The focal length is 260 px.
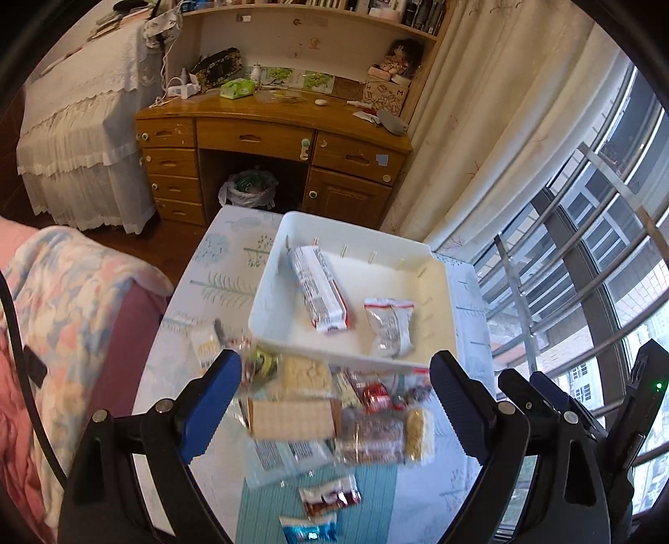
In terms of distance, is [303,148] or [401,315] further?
[303,148]

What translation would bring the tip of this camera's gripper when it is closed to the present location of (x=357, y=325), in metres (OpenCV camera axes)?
(0.044, 0.039, 0.320)

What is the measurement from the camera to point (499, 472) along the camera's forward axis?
4.5 cm

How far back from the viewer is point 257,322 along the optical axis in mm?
354

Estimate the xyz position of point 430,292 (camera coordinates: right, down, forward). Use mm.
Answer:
(194, 18, 483)

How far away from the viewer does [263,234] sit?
1.714 ft

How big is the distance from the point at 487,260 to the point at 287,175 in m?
1.102

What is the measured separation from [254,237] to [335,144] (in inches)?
20.84

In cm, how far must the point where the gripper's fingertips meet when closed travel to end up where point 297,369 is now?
22.6

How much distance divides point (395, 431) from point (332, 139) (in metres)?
0.872

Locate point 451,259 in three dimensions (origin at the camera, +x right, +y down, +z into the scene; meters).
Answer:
(0.304, -0.062, 0.607)

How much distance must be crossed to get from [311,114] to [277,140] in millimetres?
166

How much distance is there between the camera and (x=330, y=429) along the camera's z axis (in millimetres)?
311

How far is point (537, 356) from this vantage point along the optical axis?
0.418 meters

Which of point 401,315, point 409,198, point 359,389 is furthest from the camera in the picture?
point 409,198

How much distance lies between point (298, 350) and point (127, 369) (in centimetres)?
53.6

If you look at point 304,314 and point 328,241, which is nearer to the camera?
point 304,314

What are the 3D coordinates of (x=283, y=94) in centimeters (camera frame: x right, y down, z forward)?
(-21.5, -82.0, 88.5)

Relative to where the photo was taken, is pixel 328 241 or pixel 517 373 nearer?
pixel 517 373

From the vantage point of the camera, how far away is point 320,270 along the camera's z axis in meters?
0.446

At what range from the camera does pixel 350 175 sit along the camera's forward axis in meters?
0.923

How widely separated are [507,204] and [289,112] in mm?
797

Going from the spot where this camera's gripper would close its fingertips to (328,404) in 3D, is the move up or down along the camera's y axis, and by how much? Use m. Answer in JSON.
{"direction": "down", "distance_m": 0.133}

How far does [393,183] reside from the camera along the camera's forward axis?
920mm

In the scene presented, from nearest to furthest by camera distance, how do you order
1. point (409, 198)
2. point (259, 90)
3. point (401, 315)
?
1. point (401, 315)
2. point (409, 198)
3. point (259, 90)

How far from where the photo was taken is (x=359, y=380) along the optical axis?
1.257 ft

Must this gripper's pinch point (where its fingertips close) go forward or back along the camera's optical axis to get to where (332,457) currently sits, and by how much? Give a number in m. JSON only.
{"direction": "forward", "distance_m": 0.179}
